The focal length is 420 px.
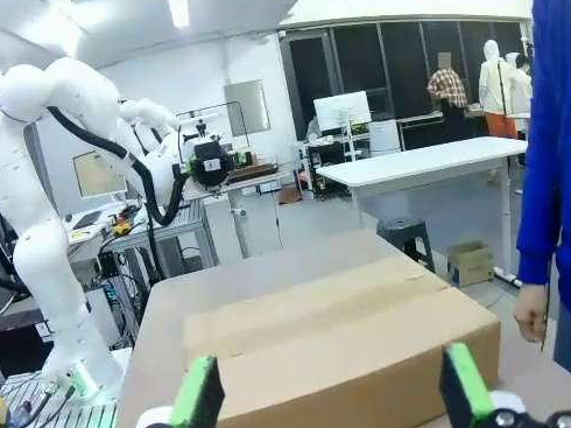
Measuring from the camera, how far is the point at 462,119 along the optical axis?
5591 mm

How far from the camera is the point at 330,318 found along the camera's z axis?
50.3 centimetres

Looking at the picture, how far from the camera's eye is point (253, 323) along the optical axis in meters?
0.531

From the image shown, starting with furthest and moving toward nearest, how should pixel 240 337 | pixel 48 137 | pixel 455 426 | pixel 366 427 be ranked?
pixel 48 137 > pixel 240 337 > pixel 366 427 > pixel 455 426

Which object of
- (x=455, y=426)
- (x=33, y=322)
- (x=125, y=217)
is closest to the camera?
(x=455, y=426)

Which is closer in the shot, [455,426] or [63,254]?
[455,426]

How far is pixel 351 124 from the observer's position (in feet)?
16.791

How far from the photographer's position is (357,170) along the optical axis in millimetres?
2005

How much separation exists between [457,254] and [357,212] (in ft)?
2.351

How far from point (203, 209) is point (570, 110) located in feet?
7.307

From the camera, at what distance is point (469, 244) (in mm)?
2330

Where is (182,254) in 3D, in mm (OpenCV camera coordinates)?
(-664, 256, 2649)

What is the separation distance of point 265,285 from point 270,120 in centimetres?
508.8

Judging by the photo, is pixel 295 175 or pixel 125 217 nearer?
pixel 125 217

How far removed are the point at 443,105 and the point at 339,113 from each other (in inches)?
67.54

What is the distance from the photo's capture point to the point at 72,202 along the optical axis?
5142 millimetres

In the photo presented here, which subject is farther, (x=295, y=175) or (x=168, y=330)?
(x=295, y=175)

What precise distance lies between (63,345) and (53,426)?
7.05 inches

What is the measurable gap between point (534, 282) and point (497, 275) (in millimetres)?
1968

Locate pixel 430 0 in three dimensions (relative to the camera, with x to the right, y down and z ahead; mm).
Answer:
(1951, -2984, 5095)

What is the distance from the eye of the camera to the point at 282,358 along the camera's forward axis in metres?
0.441

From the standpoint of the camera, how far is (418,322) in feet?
1.477

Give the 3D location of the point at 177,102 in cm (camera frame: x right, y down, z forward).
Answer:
(-149.3, -154.6, 557.3)
